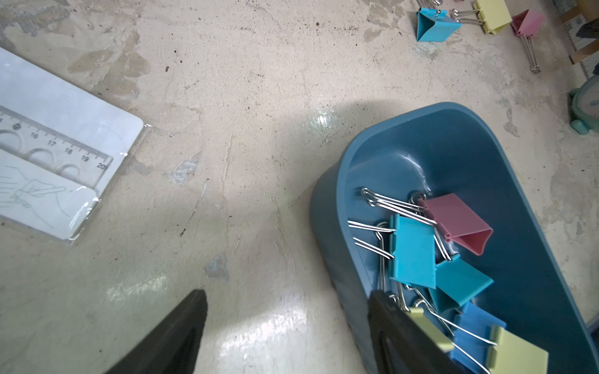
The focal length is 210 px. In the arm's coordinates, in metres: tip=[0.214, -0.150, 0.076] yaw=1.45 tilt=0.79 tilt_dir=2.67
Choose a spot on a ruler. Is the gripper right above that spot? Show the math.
Ruler: at (73, 156)
Where the gripper would land: (265, 279)
Gap right in the image: about -0.120 m
Gap up in the image: about 0.071 m
Image right, in the arm's axes = (cos(yaw), sin(yaw)) = (cos(1.45), sin(1.45)) = (0.121, 0.993)
Image up, in the arm's axes = (-sin(yaw), cos(yaw)) = (-0.993, 0.121)
Move = gap right * image right + gap up * image up = -0.120 * (0.121, 0.993) + 0.071 * (-0.993, 0.121) = (-0.085, -0.111) m
Goal = tip + move = (0.214, -0.150) + (-0.085, -0.111) = (0.129, -0.261) m
Distance to move = sqrt((-0.085)^2 + (-0.111)^2) = 0.140 m
Lined up (within 0.02 m)? 0.140 >= 0.02, so no
